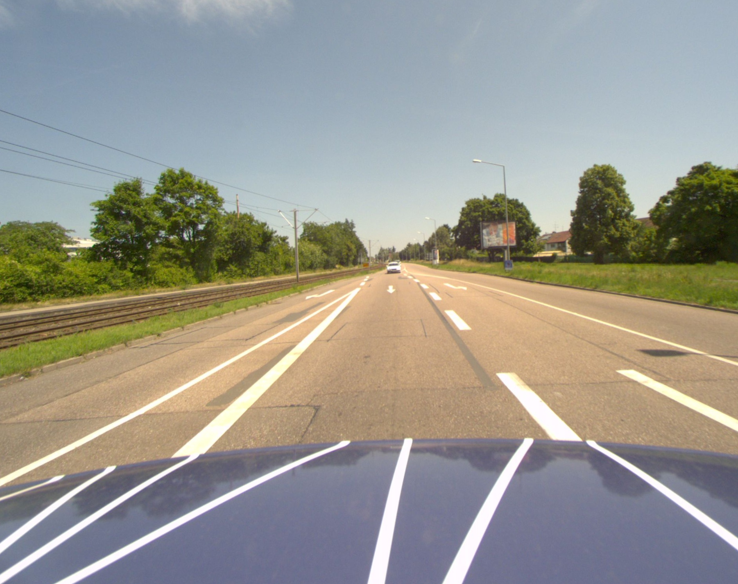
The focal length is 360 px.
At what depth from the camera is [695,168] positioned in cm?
3500

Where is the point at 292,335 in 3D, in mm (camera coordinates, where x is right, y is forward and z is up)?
(-1827, 9176, -1040)

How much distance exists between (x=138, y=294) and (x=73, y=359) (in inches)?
962

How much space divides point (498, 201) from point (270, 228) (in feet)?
144

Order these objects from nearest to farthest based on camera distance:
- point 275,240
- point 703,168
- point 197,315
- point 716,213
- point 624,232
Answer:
point 197,315
point 716,213
point 703,168
point 624,232
point 275,240

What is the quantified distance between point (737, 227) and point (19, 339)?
46617mm

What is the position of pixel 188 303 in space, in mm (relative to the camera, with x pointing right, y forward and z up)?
(-9597, 20615, -546)

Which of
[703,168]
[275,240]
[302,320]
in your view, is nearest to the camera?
[302,320]

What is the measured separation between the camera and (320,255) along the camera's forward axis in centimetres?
7930

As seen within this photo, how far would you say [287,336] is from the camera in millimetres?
9199

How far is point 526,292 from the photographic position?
16.0m

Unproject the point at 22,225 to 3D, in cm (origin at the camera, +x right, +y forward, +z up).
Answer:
(-7588, 8730, 1526)

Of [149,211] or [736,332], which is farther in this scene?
[149,211]

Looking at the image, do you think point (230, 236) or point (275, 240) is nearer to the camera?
point (230, 236)

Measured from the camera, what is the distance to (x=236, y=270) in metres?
45.9

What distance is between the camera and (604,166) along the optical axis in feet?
153

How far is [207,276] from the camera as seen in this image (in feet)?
131

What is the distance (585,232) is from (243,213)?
48.4 metres

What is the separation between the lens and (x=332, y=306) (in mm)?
14650

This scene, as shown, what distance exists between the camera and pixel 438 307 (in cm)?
1225

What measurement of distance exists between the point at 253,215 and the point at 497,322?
46728 mm

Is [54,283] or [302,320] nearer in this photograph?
[302,320]

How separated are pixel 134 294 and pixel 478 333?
29.1 m
